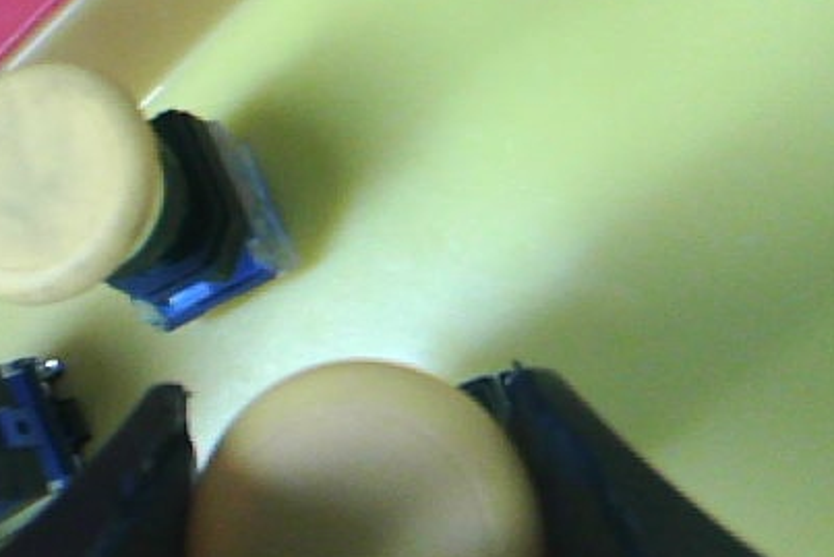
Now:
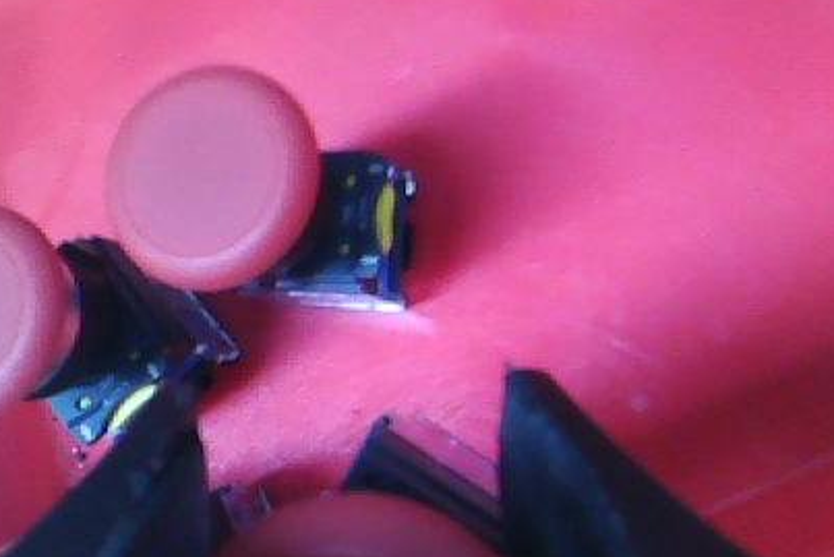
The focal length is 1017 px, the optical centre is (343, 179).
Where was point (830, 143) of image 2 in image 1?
out of view
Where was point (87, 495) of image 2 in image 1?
on the gripper
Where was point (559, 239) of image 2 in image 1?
out of view
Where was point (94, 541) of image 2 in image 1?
on the gripper
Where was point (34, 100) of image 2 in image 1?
out of view
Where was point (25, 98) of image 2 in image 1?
out of view
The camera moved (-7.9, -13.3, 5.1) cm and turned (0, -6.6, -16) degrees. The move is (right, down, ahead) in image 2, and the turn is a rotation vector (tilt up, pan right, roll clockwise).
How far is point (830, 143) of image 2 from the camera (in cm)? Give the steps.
In image 1: out of view, so can't triangulate
Depth: about 21.0 cm
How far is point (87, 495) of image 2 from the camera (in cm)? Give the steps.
In image 1: it moves with the camera, so can't triangulate
Depth: about 8.8 cm
